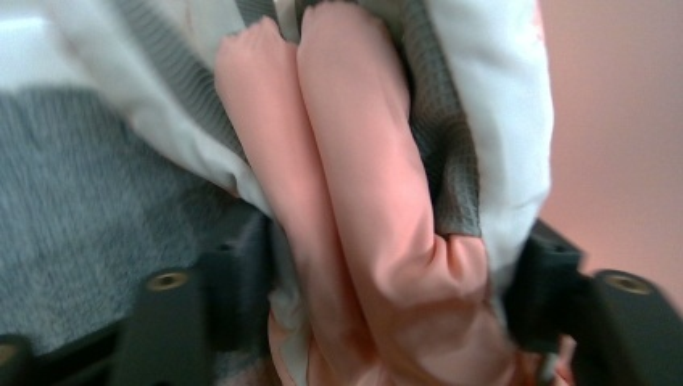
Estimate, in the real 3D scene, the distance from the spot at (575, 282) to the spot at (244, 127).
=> 8.0 centimetres
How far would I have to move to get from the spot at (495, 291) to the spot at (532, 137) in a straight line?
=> 3.5 centimetres
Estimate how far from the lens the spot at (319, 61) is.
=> 7.2 centimetres
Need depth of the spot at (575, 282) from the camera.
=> 7.3 centimetres
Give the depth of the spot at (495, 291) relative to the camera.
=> 7.8 centimetres
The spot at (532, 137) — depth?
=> 7.0 centimetres
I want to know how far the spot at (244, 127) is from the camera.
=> 8.1 centimetres
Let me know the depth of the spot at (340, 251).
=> 8.2 centimetres
